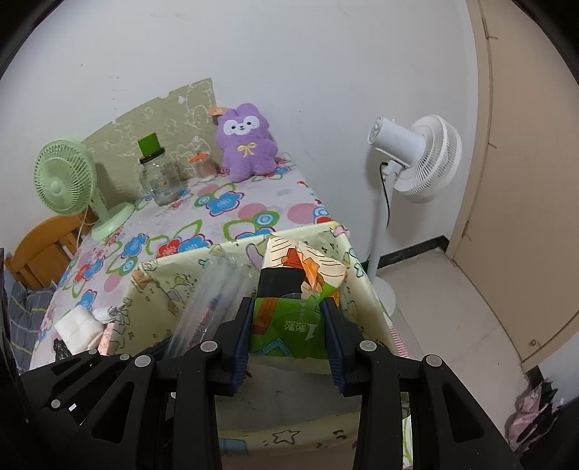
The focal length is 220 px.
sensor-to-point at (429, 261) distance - 110.6 centimetres.
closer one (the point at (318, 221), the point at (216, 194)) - The point at (318, 221).
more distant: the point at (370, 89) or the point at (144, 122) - The point at (370, 89).
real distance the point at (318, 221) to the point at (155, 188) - 41.2 centimetres.
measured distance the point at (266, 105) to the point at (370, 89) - 33.8 centimetres.
